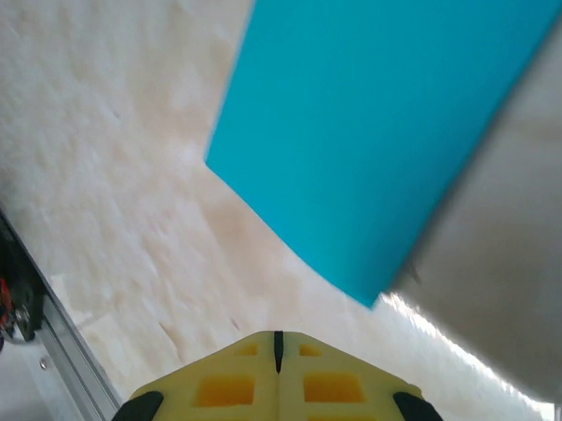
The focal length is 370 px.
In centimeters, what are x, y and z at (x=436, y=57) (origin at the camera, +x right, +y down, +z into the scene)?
(4.2, -4.1, 9.9)

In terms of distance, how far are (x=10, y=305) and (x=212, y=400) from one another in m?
0.387

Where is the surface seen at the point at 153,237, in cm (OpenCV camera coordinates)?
(-7.0, 1.5, 19.9)

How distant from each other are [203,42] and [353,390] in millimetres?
147

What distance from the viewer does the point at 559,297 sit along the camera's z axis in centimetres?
8.8

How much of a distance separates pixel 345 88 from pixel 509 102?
0.152 feet

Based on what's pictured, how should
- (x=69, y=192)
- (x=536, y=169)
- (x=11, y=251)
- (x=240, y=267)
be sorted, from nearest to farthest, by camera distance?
(x=536, y=169) < (x=240, y=267) < (x=69, y=192) < (x=11, y=251)

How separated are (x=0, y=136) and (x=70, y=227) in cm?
17.2

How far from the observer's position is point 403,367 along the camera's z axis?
115 mm

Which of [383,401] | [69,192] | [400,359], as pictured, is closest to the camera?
[383,401]

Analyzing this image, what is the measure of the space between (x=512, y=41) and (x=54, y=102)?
28.7 centimetres

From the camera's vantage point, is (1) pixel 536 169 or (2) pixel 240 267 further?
(2) pixel 240 267

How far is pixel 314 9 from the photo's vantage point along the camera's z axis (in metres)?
0.121

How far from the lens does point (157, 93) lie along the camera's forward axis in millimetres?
183

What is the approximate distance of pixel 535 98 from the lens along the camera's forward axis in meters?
0.087

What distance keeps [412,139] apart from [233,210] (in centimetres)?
8.0

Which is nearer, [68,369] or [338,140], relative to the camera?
[338,140]

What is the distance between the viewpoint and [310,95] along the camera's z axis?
12.6 cm

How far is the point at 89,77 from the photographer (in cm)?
22.7

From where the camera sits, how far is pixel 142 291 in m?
0.212

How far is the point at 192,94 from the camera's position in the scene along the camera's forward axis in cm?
16.6

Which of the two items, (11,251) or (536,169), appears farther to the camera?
(11,251)

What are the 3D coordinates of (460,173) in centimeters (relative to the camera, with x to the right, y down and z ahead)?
(4.9, -1.0, 9.9)
